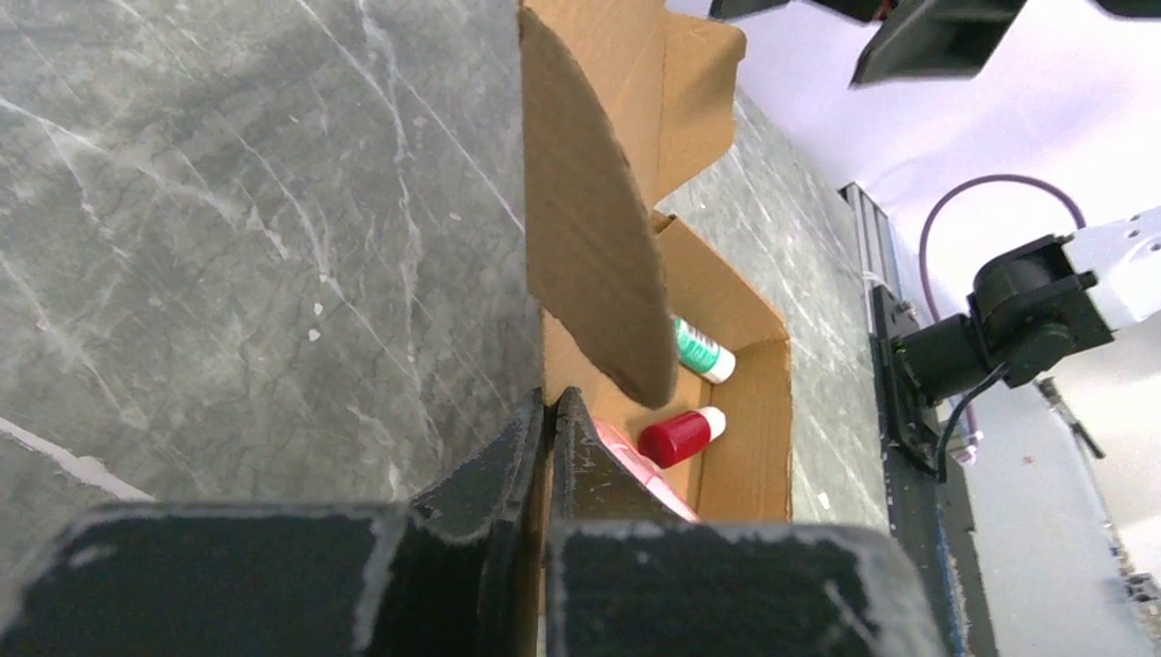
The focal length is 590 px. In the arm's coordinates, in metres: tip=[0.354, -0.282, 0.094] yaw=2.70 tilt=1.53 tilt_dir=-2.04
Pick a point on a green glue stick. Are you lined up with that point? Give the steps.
Green glue stick: pixel (703, 355)
Spot straight below the gripper: (423, 495)
Error right in the image ~ 0.135 m
Error up in the image ~ 0.105 m
Image right, in the arm's axes = (cos(yaw), sin(yaw)) = (cos(2.70), sin(2.70)) = (-0.904, 0.427)
Image up, in the arm's axes = (-sin(yaw), cos(yaw)) = (-0.427, -0.904)
Move = error right * image right + error up * image up = 0.135 * (-0.904, 0.427) + 0.105 * (-0.427, -0.904) = (-0.167, -0.037) m
Target = tip + move = (0.354, -0.282) + (-0.167, -0.037) = (0.187, -0.319) m
Distance to move = sqrt((-0.167)**2 + (-0.037)**2) = 0.171 m
Lined up (within 0.02 m)? 0.171 >= 0.02, so no
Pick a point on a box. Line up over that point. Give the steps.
Box: pixel (626, 65)
Spot straight below the gripper: (423, 495)
Error right in the image ~ -0.003 m
Error up in the image ~ 0.100 m
Image right, in the arm's axes = (cos(yaw), sin(yaw)) = (cos(2.70), sin(2.70)) = (-0.904, 0.427)
Image up, in the arm's axes = (-sin(yaw), cos(yaw)) = (-0.427, -0.904)
Move = error right * image right + error up * image up = -0.003 * (-0.904, 0.427) + 0.100 * (-0.427, -0.904) = (-0.040, -0.092) m
Target = tip + move = (0.354, -0.282) + (-0.040, -0.092) = (0.314, -0.374) m
Distance to move = sqrt((-0.040)**2 + (-0.092)**2) = 0.100 m
Lined up before the move (within 0.02 m)? 0.100 >= 0.02, so no
